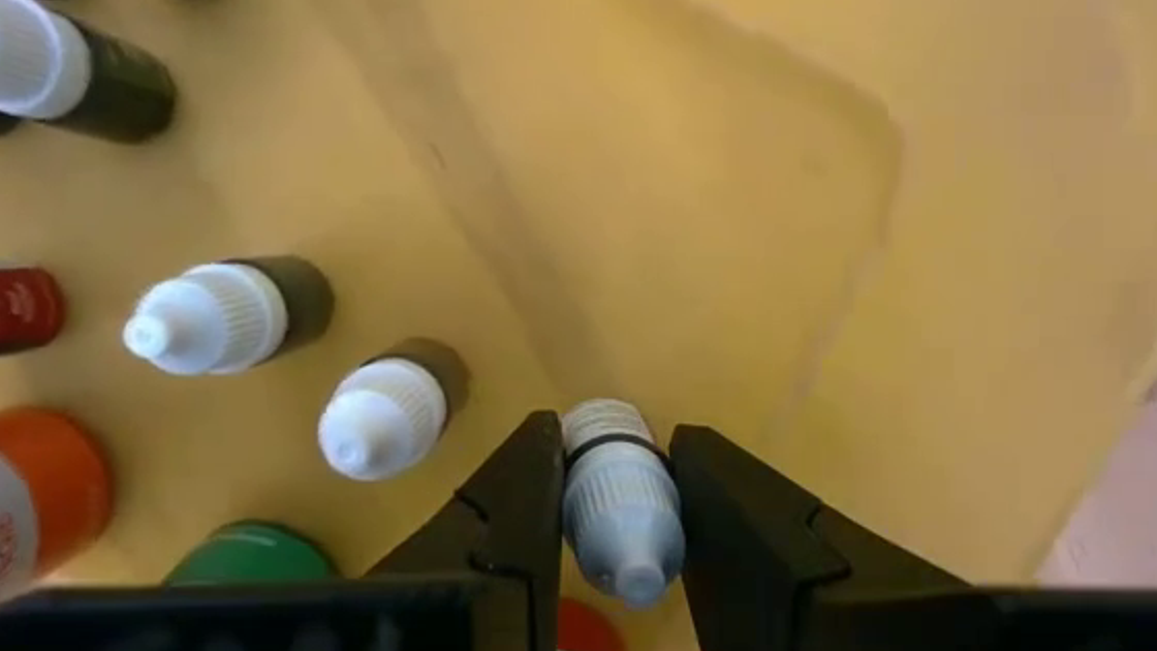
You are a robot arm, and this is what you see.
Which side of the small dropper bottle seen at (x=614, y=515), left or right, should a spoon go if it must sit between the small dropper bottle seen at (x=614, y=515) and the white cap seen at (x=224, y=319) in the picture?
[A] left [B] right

A

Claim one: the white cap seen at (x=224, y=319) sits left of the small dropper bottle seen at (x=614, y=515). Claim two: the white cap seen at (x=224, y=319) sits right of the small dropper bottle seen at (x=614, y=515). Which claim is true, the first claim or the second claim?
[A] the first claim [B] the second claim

A

